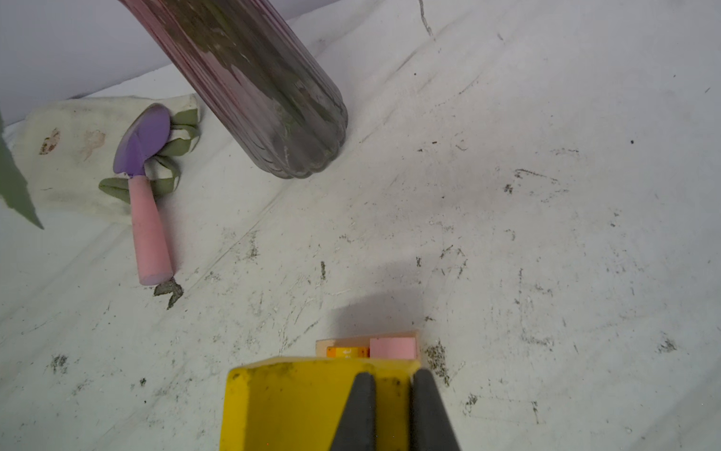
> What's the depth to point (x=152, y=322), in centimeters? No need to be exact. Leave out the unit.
32
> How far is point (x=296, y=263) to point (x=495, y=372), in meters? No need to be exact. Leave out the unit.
0.18
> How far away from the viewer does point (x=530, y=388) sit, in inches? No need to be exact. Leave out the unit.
9
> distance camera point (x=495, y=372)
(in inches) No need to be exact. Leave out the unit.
9
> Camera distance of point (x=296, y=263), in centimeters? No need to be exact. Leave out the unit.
30
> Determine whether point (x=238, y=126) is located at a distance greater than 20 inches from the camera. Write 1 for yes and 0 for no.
0
